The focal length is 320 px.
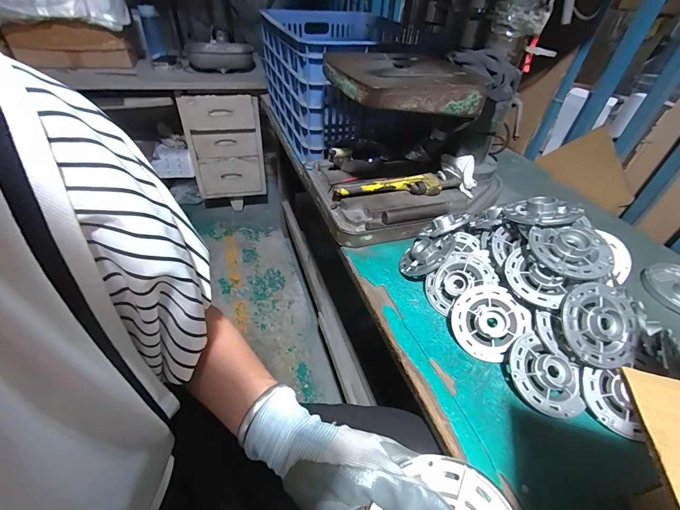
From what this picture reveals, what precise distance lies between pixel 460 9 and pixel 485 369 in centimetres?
100.2

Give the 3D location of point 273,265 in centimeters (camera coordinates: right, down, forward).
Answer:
(-34.3, 5.2, 162.1)

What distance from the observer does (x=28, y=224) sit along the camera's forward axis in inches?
6.41

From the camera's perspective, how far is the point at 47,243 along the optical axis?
171 mm

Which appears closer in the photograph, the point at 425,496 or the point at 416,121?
the point at 425,496

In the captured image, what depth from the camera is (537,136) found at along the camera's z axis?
1003 mm

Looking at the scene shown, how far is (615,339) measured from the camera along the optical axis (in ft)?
1.35

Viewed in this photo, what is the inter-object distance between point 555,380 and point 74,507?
508mm

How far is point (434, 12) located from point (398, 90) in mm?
802

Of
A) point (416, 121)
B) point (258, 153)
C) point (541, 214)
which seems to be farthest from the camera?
point (258, 153)

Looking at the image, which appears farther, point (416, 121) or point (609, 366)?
point (416, 121)

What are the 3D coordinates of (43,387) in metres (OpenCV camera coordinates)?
(-0.169, 0.075, 0.180)

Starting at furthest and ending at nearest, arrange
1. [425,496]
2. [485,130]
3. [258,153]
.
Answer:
1. [258,153]
2. [485,130]
3. [425,496]

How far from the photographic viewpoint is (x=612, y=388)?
417 millimetres

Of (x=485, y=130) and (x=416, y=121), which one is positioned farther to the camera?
(x=416, y=121)

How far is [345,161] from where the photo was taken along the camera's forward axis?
733mm

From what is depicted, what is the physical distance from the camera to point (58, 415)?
0.627 ft

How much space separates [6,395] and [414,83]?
0.60m

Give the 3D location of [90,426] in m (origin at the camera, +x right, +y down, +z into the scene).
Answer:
(-0.164, 0.112, 0.208)

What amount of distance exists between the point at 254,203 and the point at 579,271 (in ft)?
5.85

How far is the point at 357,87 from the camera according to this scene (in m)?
0.52

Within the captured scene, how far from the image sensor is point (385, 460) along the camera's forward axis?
0.709 feet

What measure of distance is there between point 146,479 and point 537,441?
0.42 meters
